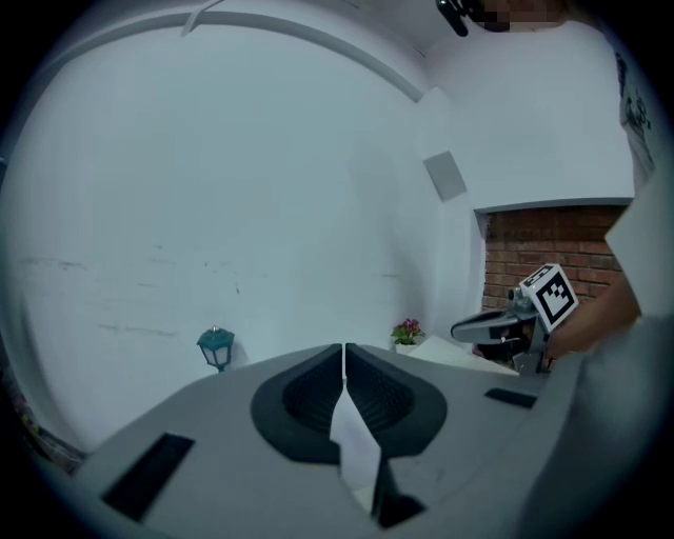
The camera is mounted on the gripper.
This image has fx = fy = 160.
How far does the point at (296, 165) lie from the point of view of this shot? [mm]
386 mm.
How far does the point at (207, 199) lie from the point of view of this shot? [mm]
293 mm.
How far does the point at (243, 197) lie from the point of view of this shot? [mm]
333 mm.
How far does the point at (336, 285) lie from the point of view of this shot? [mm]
462 mm.
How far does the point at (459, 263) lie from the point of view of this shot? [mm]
649 mm.
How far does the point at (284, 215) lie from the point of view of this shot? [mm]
384 mm.
